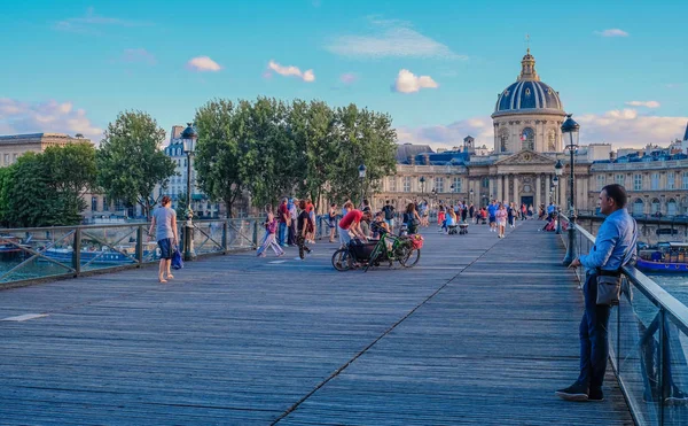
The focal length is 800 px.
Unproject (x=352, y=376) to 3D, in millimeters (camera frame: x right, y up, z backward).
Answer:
(85, -1610, -7938)

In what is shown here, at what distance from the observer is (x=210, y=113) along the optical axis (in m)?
66.7

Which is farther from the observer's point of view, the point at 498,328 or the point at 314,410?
the point at 498,328

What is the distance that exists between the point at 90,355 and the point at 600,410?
211 inches

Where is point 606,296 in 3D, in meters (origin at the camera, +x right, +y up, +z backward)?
(2.24, -0.72, -6.88)

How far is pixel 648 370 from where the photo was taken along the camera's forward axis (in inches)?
227

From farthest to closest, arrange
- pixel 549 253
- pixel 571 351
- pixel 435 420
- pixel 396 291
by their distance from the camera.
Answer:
pixel 549 253 → pixel 396 291 → pixel 571 351 → pixel 435 420

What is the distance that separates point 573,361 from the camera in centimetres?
869

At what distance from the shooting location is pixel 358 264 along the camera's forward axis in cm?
1962

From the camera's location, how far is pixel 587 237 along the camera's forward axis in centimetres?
1372

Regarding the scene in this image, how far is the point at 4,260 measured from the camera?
14.9 meters

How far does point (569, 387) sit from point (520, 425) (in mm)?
994

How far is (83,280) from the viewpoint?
1700 cm

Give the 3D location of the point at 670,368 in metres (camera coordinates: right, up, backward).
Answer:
(2.02, -0.96, -4.98)

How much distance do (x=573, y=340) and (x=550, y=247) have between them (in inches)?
817

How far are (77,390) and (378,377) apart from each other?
9.28 ft

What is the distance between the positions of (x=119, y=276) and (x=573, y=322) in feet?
34.8

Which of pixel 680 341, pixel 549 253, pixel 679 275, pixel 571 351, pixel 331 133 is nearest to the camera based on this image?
pixel 680 341

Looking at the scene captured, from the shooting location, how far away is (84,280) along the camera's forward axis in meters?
17.0

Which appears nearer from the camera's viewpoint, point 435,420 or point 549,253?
point 435,420

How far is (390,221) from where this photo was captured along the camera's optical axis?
39.6 meters

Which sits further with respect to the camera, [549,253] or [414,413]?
[549,253]

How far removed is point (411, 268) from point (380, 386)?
1268 cm
